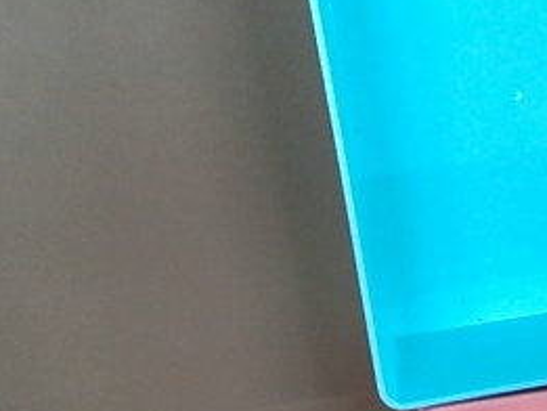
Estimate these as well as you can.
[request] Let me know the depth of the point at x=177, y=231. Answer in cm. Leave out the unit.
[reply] 57
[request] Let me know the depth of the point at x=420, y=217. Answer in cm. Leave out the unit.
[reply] 55
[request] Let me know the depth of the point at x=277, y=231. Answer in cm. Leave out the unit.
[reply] 56
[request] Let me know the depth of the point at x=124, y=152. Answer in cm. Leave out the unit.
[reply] 56
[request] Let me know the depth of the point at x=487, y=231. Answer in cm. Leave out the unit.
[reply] 55
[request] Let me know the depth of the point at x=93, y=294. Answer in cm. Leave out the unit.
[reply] 58
